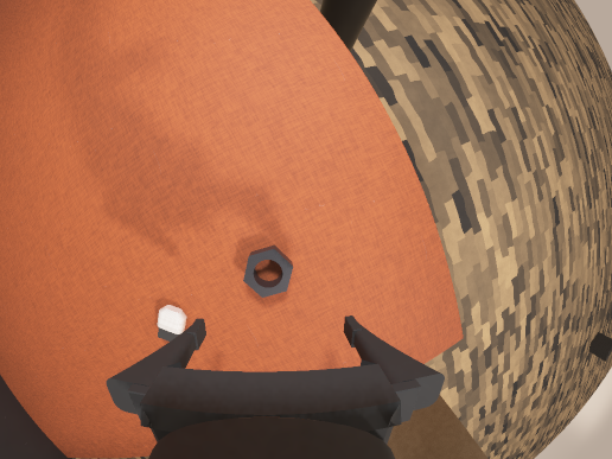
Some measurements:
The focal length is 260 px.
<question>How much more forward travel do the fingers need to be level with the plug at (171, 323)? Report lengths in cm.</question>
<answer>5.9 cm in the pointing direction.</answer>
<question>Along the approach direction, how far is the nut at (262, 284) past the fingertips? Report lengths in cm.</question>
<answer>Around 6.2 cm to go.</answer>
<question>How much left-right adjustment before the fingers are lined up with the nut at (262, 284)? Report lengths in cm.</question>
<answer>1.1 cm left, more or less.</answer>
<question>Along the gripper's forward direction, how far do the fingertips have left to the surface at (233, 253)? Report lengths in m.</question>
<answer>Around 0.075 m forward.</answer>
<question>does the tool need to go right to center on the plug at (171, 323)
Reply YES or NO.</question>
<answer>NO</answer>
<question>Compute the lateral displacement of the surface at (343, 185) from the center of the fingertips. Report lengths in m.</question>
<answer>0.062 m right.</answer>
